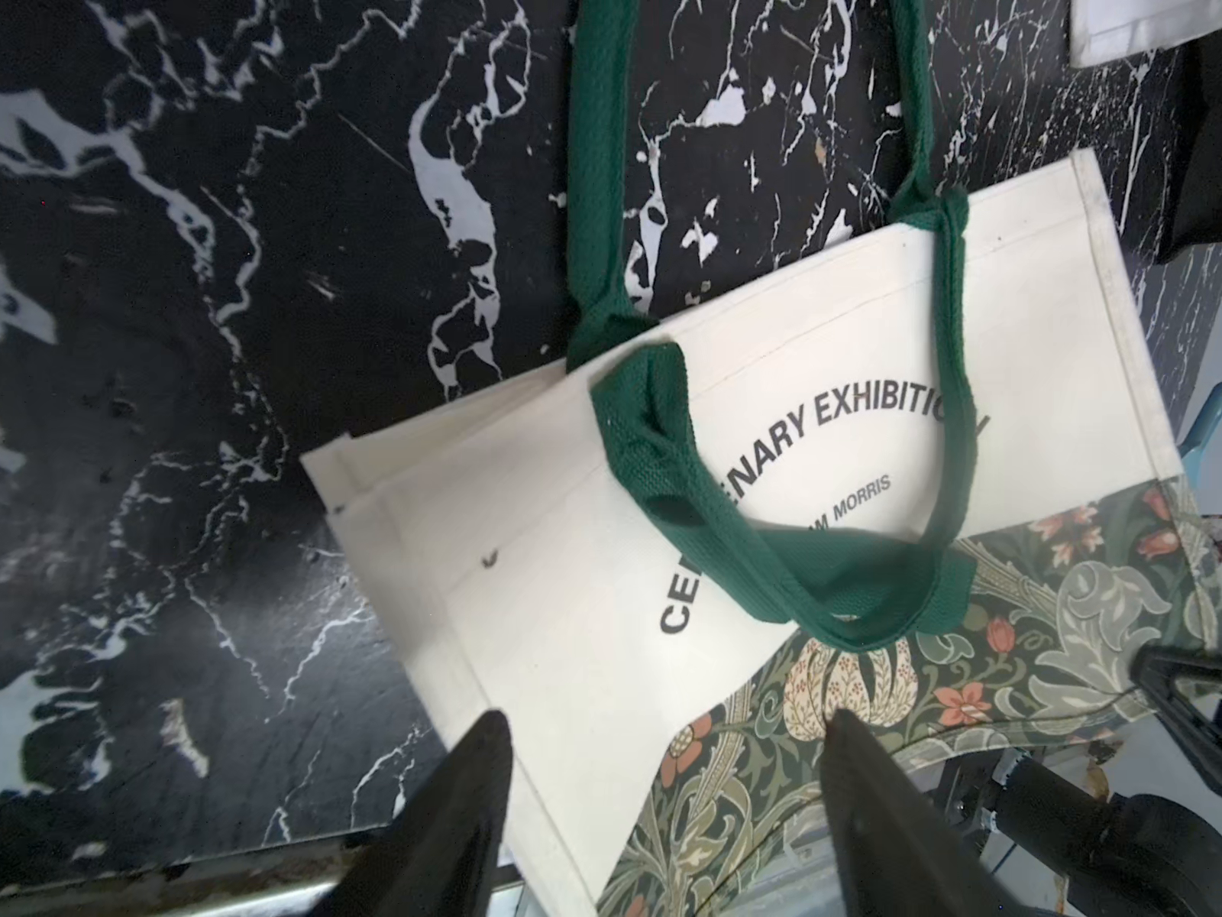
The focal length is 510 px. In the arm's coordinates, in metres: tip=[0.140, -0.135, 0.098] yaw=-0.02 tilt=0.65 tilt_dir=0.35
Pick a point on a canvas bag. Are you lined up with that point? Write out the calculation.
Canvas bag: at (826, 374)
Where the gripper would land if lowered straight down: (525, 571)
Offset right in the image ≈ 0.134 m
Offset up in the image ≈ 0.047 m
Image right, in the arm's axes = (cos(yaw), sin(yaw)) = (cos(-0.02), sin(-0.02)) = (1.000, -0.020)
Image up, in the arm's axes = (-sin(yaw), cos(yaw)) = (0.020, 1.000)
Move = offset right * image right + offset up * image up = 0.134 * (1.000, -0.020) + 0.047 * (0.020, 1.000) = (0.135, 0.044) m
New position = tip + move = (0.140, -0.135) + (0.135, 0.044) = (0.275, -0.091) m
Distance to move = sqrt(0.135^2 + 0.044^2) = 0.142 m
Lined up (within 0.02 m)? 0.142 >= 0.02, so no
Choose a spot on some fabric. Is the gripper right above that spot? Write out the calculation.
Fabric: at (1096, 581)
Where the gripper would land if lowered straight down: (525, 571)
Offset right in the image ≈ 0.284 m
Offset up in the image ≈ -0.060 m
Image right, in the arm's axes = (cos(yaw), sin(yaw)) = (cos(-0.02), sin(-0.02)) = (1.000, -0.020)
Image up, in the arm's axes = (-sin(yaw), cos(yaw)) = (0.020, 1.000)
Move = offset right * image right + offset up * image up = 0.284 * (1.000, -0.020) + (-0.060) * (0.020, 1.000) = (0.283, -0.066) m
New position = tip + move = (0.140, -0.135) + (0.283, -0.066) = (0.423, -0.201) m
Distance to move = sqrt(0.283^2 + (-0.066)^2) = 0.291 m
Lined up (within 0.02 m)? 0.291 >= 0.02, so no
